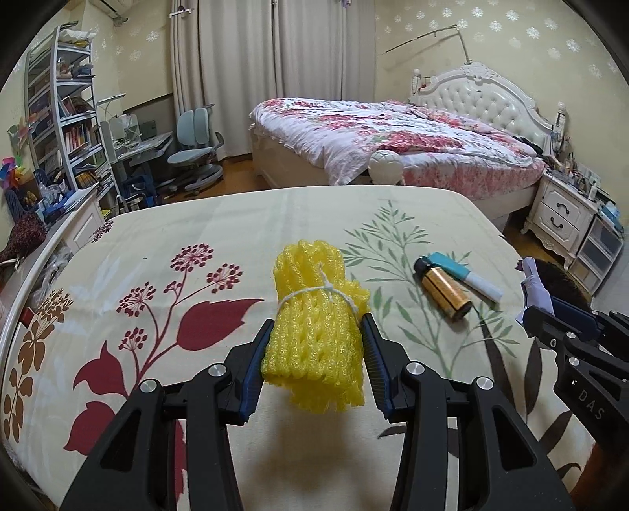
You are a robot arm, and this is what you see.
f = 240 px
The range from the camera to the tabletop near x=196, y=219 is 33 cm.
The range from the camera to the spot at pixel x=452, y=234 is 29 cm.
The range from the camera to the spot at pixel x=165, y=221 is 34 cm.
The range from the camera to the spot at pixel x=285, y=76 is 212 cm.
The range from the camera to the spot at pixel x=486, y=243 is 27 cm.
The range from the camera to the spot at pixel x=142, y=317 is 19 cm.
